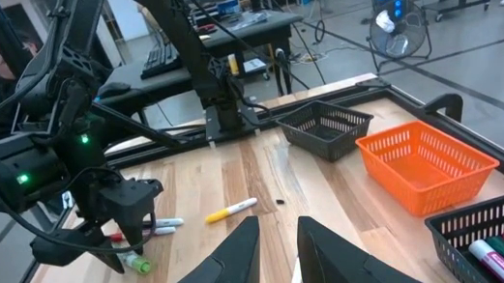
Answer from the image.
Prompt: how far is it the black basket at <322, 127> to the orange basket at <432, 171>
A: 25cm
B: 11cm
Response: A

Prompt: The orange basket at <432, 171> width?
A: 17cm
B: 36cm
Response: A

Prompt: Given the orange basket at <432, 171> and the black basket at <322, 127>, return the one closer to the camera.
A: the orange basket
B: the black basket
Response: A

